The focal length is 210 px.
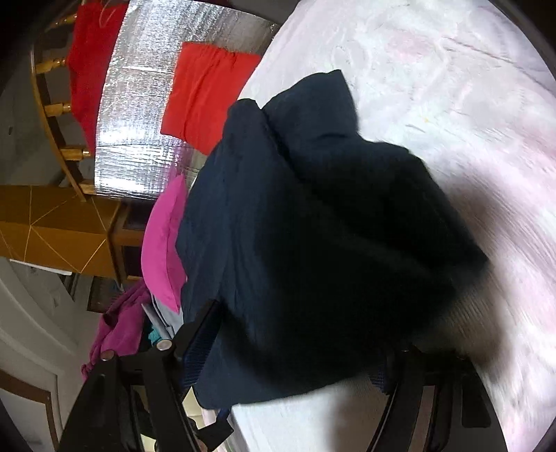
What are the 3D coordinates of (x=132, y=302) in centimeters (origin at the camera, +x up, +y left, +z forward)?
(-29.1, 74.6, 85.0)

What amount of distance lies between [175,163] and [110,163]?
13.95 inches

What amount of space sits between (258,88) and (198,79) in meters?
0.44

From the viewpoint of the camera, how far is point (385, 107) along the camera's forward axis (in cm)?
9.1

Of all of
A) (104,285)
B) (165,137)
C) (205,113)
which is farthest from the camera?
(104,285)

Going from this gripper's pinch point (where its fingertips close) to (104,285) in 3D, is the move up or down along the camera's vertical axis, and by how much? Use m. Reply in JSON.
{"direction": "down", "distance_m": 0.875}

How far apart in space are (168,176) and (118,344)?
0.83 meters

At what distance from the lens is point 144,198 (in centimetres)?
94.0

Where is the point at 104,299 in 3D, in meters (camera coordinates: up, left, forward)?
(-1.177, 3.793, 3.282)

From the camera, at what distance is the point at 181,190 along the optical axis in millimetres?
561

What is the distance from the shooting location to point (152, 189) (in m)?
0.93

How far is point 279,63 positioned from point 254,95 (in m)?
0.10

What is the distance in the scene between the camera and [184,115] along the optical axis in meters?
0.64

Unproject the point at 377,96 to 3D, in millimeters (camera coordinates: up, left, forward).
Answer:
(89, -58, 96)

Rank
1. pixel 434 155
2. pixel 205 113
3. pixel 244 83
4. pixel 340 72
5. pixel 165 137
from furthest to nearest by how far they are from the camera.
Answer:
pixel 165 137, pixel 205 113, pixel 244 83, pixel 340 72, pixel 434 155

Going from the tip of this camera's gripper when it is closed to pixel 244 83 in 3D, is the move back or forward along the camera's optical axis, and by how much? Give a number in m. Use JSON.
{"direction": "forward", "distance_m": 0.368}

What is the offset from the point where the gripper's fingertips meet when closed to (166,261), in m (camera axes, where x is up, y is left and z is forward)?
(-0.013, 0.337, 0.429)

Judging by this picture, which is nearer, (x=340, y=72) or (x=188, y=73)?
(x=340, y=72)

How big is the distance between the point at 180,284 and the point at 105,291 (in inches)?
179.53

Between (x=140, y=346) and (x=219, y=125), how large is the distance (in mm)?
923

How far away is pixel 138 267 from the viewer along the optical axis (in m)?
1.01

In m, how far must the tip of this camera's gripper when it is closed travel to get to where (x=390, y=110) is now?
0.13

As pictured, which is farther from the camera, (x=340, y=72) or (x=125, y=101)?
(x=125, y=101)

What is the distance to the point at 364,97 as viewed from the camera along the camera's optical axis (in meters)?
0.10

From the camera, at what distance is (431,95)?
0.06m

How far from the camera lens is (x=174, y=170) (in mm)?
912

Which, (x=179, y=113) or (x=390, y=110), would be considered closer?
(x=390, y=110)
